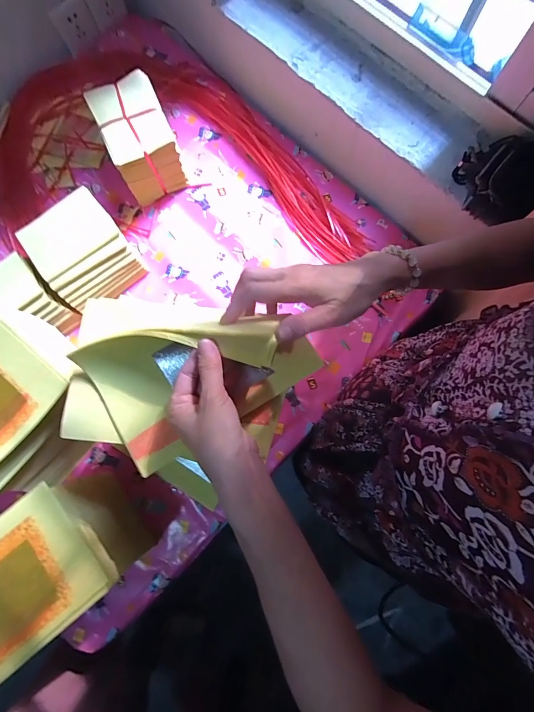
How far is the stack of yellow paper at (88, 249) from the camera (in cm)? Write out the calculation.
Opposite edges: (52, 207), (116, 296)
Physical size: about 21.7 cm
Apparent size = sqrt((116 - 52)^2 + (296 - 207)^2) = 110 px
Focal length: about 330 px
Depth = focal length * physical size / apparent size = 330 * 21.7 / 110 = 65.1 cm
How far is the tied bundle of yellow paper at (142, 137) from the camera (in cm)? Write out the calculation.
Opposite edges: (113, 83), (164, 196)
Physical size: about 25.2 cm
Apparent size = sqrt((164 - 113)^2 + (196 - 83)^2) = 124 px
Depth = focal length * physical size / apparent size = 330 * 25.2 / 124 = 67.1 cm
